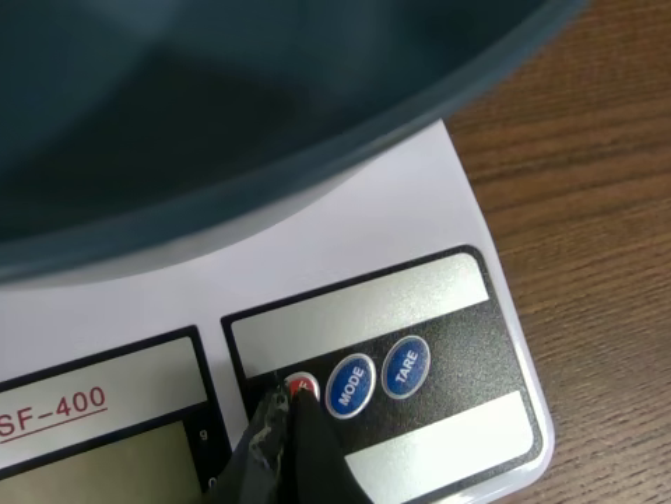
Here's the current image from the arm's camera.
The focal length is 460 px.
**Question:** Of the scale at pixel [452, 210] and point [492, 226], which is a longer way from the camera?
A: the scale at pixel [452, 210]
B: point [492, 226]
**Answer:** B: point [492, 226]

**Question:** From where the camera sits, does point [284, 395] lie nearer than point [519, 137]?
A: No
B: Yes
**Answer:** B: Yes

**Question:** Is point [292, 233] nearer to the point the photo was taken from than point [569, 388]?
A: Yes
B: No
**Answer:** A: Yes

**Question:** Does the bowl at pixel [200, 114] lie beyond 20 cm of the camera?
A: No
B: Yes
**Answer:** A: No

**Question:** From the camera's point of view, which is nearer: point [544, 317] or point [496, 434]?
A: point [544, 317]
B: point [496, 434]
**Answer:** B: point [496, 434]

